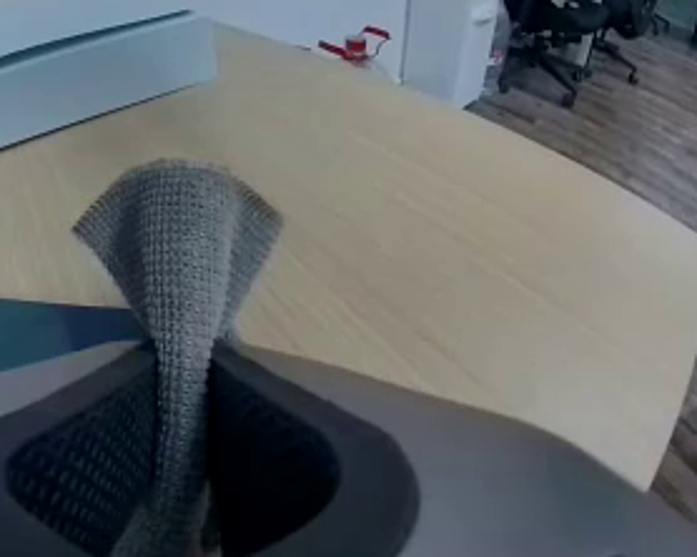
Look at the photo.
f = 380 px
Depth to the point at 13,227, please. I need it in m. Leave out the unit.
0.154

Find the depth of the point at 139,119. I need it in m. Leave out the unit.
0.227

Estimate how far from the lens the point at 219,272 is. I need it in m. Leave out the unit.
0.100

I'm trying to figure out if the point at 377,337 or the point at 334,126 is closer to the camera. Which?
point at 377,337

